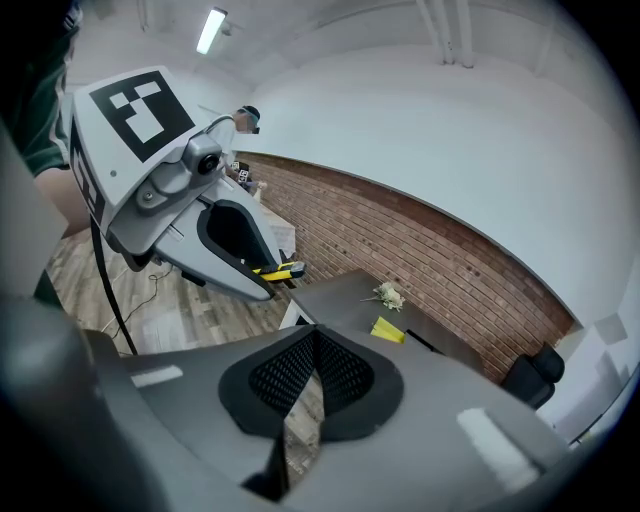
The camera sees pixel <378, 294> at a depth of 909 mm.
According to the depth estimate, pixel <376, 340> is 80 mm from the camera.
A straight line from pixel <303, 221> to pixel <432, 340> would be 1504 mm long.
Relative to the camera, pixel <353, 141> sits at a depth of 1082 mm.
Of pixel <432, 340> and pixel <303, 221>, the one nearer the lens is pixel <432, 340>.
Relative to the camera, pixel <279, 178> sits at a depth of 1865 mm.
